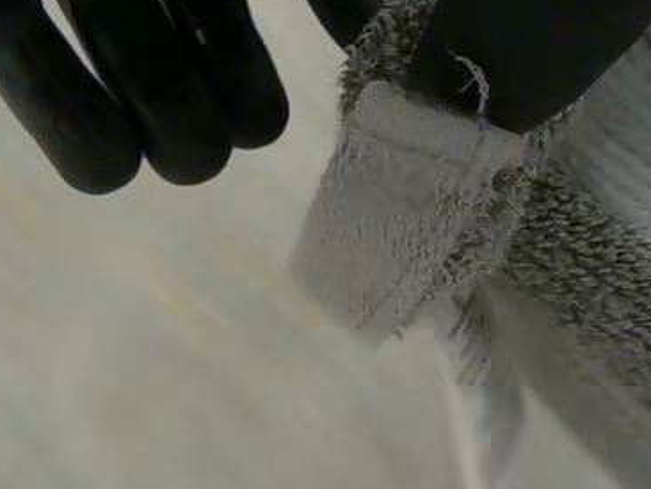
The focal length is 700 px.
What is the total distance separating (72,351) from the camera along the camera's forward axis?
0.50 m

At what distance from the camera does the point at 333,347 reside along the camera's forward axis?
1.662ft

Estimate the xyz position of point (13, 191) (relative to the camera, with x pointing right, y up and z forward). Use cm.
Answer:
(-23.6, 4.0, 50.7)

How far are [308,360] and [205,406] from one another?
80 mm

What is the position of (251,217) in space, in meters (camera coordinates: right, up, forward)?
(-0.055, 0.020, 0.514)

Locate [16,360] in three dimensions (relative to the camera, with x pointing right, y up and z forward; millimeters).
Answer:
(-224, -84, 497)

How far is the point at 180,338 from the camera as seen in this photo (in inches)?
19.81

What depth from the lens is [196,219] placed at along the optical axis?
1.680 ft

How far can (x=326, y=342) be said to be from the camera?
506mm

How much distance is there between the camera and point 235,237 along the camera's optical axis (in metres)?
0.51

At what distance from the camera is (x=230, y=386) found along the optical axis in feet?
1.64

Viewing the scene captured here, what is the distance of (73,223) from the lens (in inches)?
19.98

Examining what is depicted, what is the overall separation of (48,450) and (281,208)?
0.785ft

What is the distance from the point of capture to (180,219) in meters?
0.51
